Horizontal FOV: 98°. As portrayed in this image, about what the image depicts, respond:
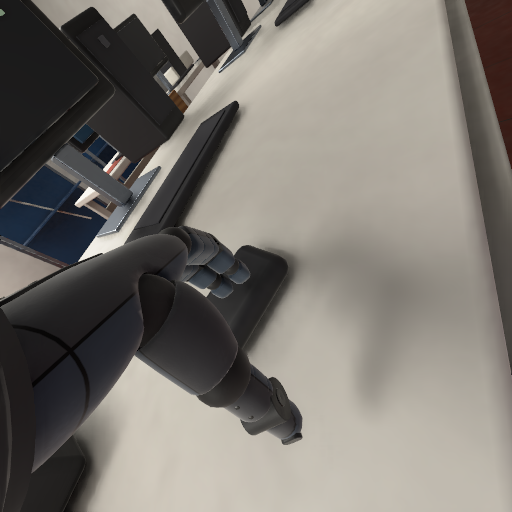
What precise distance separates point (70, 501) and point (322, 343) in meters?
0.309

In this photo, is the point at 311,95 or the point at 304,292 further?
the point at 311,95

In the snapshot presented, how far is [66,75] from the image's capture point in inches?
23.40

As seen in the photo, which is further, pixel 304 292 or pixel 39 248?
pixel 39 248

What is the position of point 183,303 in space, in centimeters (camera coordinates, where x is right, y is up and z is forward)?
(-2.3, -1.5, 6.9)

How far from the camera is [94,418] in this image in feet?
0.890

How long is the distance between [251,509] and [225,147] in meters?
0.554

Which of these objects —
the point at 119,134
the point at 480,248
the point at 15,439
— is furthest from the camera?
the point at 119,134

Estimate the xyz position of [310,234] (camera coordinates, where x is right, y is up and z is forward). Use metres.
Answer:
(0.056, 0.022, 0.226)

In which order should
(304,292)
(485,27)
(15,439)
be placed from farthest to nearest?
(485,27), (304,292), (15,439)

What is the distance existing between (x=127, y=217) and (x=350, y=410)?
0.732 metres

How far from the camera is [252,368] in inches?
3.56

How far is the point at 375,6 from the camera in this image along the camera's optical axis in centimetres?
43.2

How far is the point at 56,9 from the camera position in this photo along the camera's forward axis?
3.593 m

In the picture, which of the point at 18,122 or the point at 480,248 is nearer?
the point at 480,248

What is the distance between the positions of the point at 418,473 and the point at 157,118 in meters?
1.155

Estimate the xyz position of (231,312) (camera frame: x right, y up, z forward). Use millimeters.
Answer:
(-22, -51, 197)

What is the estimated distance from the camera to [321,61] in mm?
444

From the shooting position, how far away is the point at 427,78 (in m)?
0.246

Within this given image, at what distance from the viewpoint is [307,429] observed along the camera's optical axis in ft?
0.467

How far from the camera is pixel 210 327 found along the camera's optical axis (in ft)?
0.241

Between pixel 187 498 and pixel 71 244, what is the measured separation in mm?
4493

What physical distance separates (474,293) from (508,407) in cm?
5.7
